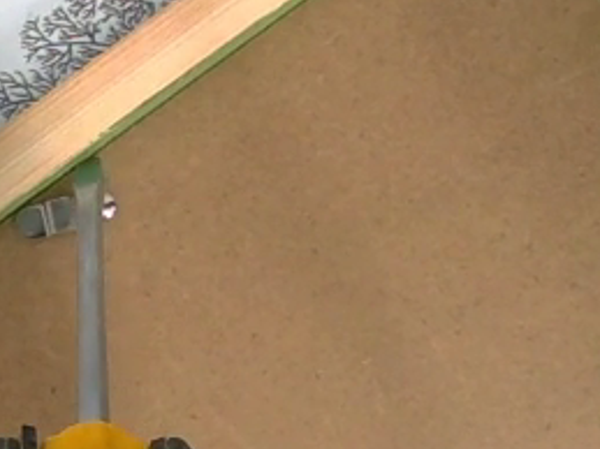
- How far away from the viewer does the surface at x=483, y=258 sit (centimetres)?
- 22.9 centimetres
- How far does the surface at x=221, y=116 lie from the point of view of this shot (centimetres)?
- 22.7 centimetres
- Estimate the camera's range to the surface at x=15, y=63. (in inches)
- 9.2 inches
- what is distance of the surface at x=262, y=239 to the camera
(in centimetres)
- 22.5 centimetres
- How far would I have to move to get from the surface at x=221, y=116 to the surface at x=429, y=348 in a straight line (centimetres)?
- 6.9 centimetres
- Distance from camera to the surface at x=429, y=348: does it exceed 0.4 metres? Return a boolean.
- False
